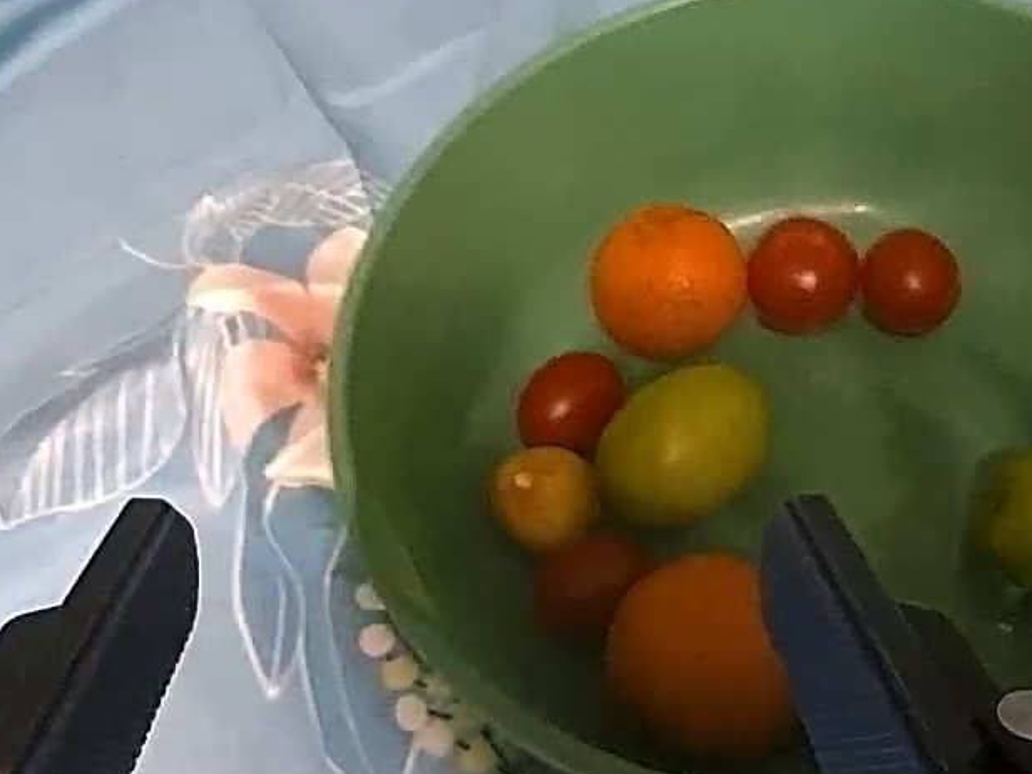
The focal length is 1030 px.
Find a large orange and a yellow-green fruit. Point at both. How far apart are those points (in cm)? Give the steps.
Large orange: at (664, 280), depth: about 26.5 cm
Yellow-green fruit: at (683, 445), depth: about 23.4 cm
Gap across the image: about 3.8 cm
Depth gap = 26.5 - 23.4 = 3.1 cm
Distance = sqrt(gap across the image^2 + depth gap^2) = sqrt(3.8^2 + 3.1^2) = 4.9 cm
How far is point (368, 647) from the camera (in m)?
0.22
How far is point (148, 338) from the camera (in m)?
0.30
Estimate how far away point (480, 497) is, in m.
0.25
